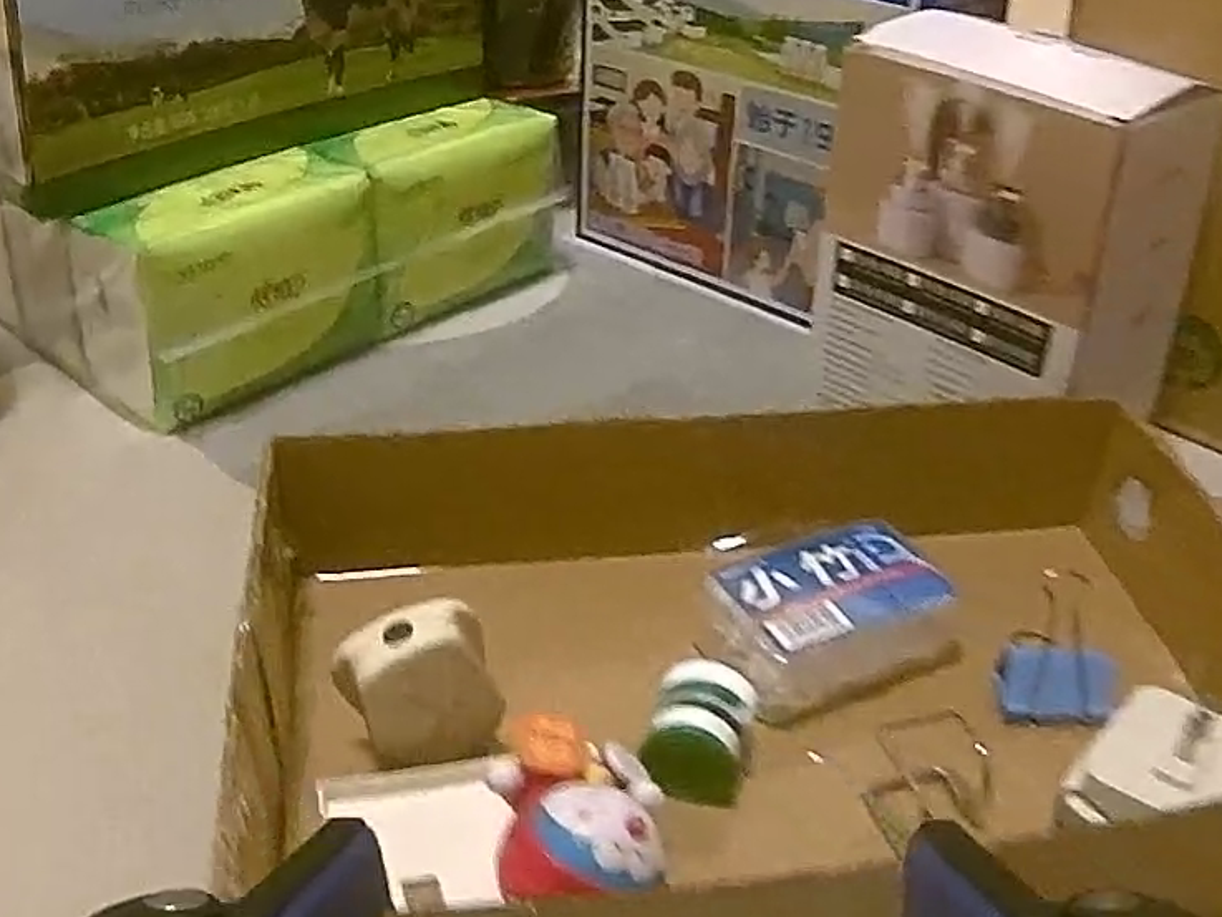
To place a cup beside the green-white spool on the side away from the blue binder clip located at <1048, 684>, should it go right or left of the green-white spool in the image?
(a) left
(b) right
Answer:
a
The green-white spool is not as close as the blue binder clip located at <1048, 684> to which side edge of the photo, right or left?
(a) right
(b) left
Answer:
a
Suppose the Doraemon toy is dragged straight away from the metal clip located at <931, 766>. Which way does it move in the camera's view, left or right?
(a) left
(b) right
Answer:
a
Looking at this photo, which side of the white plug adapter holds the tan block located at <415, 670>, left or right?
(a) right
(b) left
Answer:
b
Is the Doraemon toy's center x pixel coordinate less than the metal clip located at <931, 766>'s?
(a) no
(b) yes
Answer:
b
